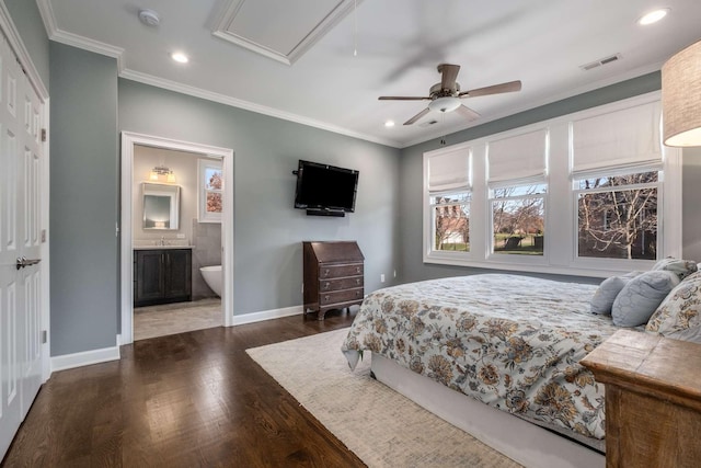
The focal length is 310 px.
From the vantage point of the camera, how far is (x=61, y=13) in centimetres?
236

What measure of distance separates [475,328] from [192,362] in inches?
95.2

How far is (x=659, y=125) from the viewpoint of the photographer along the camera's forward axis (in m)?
3.04

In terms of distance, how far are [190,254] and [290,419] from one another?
4.02 meters

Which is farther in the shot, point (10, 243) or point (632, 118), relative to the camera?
point (632, 118)

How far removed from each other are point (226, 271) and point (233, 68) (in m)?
2.27

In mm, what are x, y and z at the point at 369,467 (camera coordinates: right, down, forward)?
(93, 1136, 1505)

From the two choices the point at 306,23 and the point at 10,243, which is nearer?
the point at 10,243

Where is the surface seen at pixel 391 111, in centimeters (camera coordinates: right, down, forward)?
(55, -166, 417)

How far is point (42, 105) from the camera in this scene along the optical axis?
2395 millimetres

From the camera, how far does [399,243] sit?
5746 millimetres

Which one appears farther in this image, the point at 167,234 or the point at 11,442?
the point at 167,234

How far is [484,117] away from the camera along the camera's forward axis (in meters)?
4.42

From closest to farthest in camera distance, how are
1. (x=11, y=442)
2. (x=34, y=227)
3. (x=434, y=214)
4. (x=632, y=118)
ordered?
(x=11, y=442), (x=34, y=227), (x=632, y=118), (x=434, y=214)

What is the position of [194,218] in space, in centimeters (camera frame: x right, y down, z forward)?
(-280, -28, 555)

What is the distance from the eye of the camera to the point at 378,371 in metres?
2.35

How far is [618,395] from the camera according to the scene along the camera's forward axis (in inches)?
26.9

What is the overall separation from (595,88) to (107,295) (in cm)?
539

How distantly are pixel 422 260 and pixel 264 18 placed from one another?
4.09 metres

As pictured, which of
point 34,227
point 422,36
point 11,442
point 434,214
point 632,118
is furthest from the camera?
point 434,214

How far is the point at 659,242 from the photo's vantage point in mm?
3070

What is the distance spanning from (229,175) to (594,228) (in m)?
4.34

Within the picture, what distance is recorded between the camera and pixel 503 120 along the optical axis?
14.1 ft
